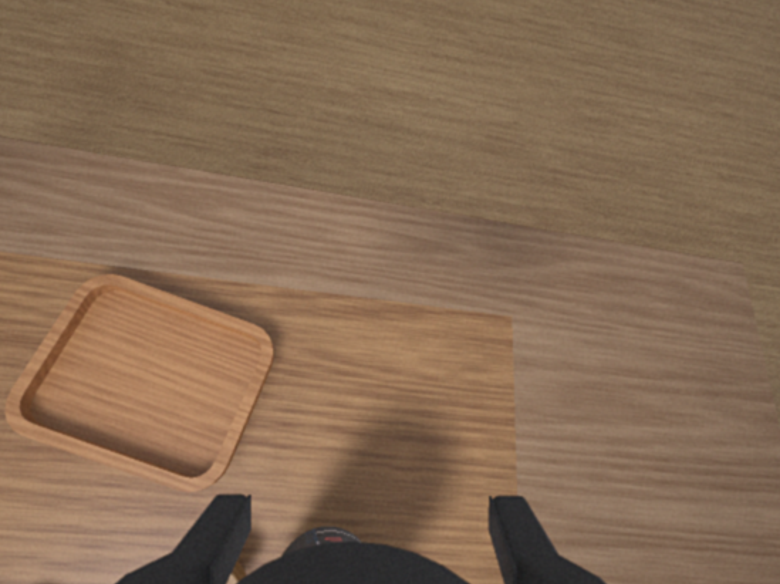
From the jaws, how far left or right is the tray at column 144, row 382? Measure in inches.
About 6.5 in to the left.

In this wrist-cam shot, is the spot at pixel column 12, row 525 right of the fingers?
No.

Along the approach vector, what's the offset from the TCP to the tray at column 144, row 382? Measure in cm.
Looks like 19.8 cm.

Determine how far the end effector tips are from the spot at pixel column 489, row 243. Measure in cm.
31.9 cm.

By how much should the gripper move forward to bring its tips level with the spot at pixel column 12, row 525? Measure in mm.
Approximately 153 mm.

